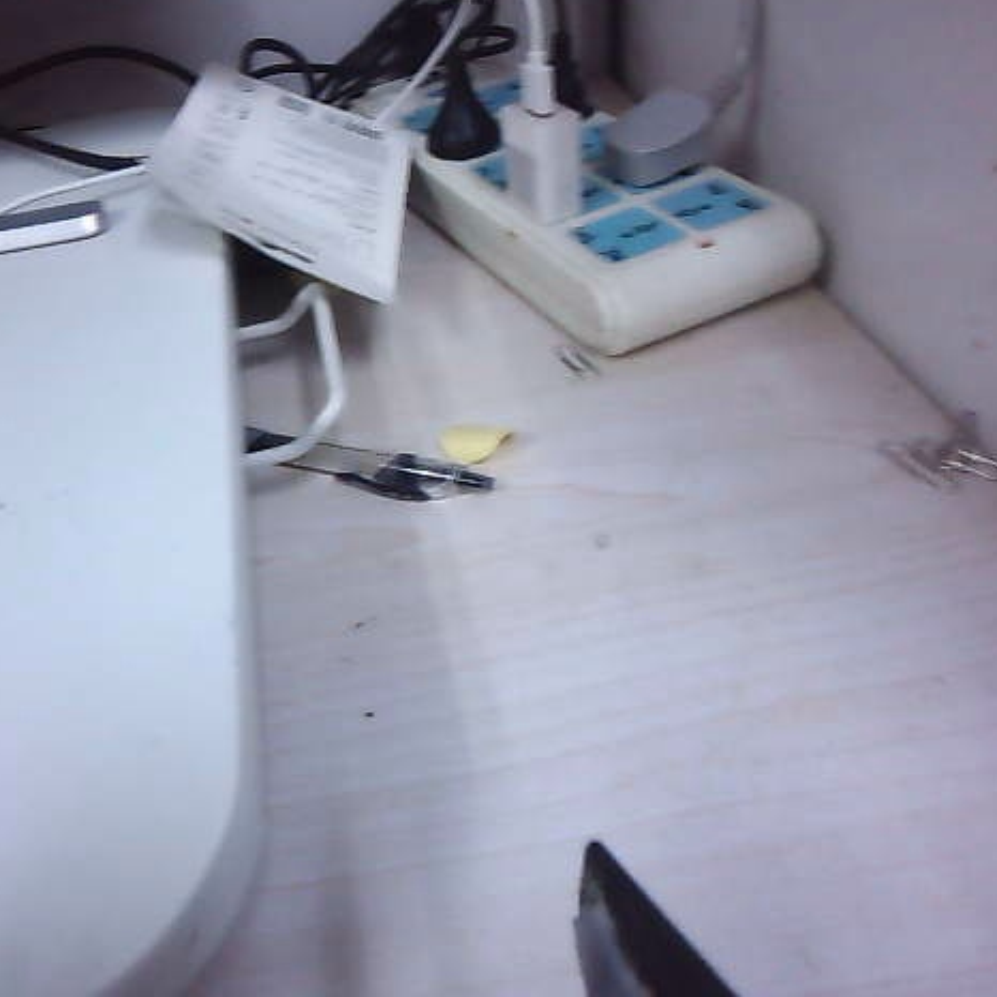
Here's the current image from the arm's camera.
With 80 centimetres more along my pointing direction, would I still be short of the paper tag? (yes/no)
No
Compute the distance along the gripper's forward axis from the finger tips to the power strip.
29.9 centimetres
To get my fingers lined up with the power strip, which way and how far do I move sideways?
Right: 11.0 centimetres
